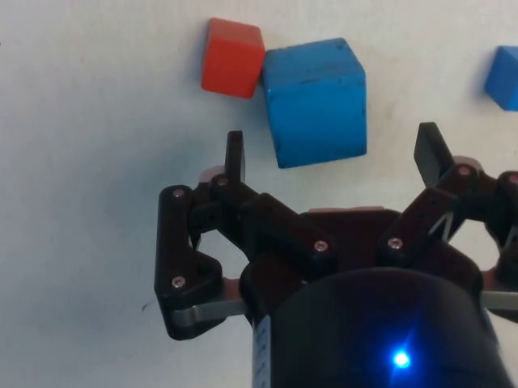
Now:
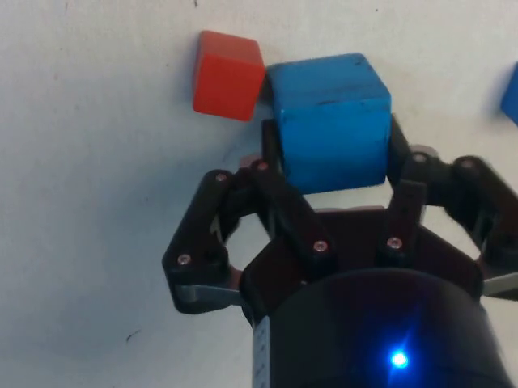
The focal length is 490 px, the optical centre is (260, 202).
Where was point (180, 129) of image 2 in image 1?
[190, 108]
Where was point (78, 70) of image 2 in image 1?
[101, 54]
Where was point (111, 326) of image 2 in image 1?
[127, 293]
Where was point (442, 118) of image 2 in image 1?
[429, 100]
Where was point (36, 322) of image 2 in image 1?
[59, 287]
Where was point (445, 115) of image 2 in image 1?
[432, 97]
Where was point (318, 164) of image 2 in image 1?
[312, 137]
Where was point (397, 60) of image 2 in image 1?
[387, 45]
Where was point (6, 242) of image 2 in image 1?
[35, 211]
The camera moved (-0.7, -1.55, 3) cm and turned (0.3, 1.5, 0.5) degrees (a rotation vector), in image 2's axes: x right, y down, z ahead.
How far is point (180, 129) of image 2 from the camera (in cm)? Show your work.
Match in image 1: (190, 108)
Lens distortion: small
Without the rotation = (190, 108) rotated by (-0.3, -1.5, -0.5) degrees = (176, 111)
Shift in y = 111 - 129 = -18 px
Pixels from centre = 111 - 202 = -91 px
Depth = (focal length × move down - pixels from centre × move ahead) / shift = (490 × (-1.55) - (-91) × 3) / (-18) = (-759.5 - (-273)) / (-18) = -486.5 / (-18) = 27.0 cm
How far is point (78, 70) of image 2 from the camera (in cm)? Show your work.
Match in image 1: (101, 54)
Lens distortion: small
Without the rotation = (101, 54) rotated by (-0.3, -1.5, -0.5) degrees = (86, 57)
Shift in y = 57 - 70 = -13 px
Pixels from centre = 57 - 202 = -145 px
Depth = (focal length × move down - pixels from centre × move ahead) / shift = (490 × (-1.55) - (-145) × 3) / (-13) = (-759.5 - (-435)) / (-13) = -324.5 / (-13) = 25.0 cm
